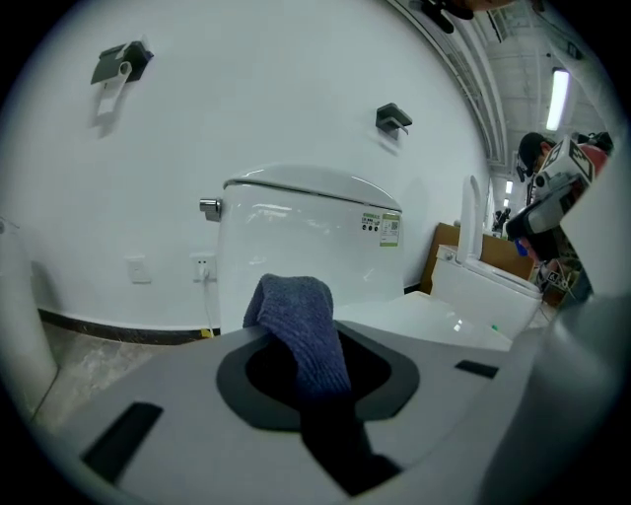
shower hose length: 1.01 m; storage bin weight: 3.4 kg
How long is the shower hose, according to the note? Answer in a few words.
1.01 m
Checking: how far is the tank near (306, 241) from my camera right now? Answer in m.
0.223 m
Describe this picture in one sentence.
A wide-angle view shows a gripper with a blue-grey cloth in front of a white toilet against a white wall, with another toilet and a person off to the right.
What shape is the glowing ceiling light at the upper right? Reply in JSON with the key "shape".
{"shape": "long rectangle"}
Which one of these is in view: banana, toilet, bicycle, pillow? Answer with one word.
Toilet
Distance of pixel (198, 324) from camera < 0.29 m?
No
